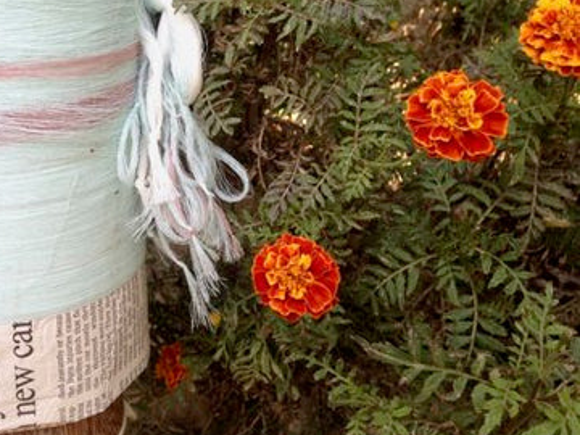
[request] How far from the orange marigold flower at pixel 456,116 is the white yarn at pixel 176,142 in mm? Return JSON.
[reply] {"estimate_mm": 136}
[request] Does the orange marigold flower at pixel 456,116 stretch wider than 30 millimetres? Return JSON.
[reply] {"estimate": true}
[request] From the camera, how far is the orange marigold flower at pixel 456,116 in mm? Return JSON.
[reply] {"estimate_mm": 567}
